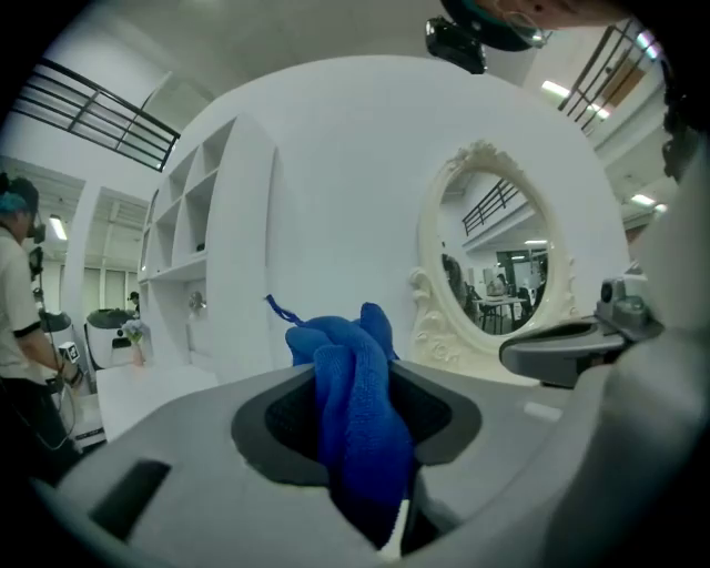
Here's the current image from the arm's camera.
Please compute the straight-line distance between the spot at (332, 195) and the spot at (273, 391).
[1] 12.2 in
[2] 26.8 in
[2] 26.8 in
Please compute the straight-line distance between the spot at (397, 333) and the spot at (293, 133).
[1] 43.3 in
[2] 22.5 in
[1] 43.3 in
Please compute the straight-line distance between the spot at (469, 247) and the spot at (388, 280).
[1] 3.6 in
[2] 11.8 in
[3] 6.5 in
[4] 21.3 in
[2] 11.8 in
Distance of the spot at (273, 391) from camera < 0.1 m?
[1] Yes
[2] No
[1] Yes
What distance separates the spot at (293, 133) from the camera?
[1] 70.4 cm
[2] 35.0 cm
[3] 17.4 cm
[1] 70.4 cm
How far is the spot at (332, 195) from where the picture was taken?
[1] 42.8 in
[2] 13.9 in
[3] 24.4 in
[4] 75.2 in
[3] 24.4 in
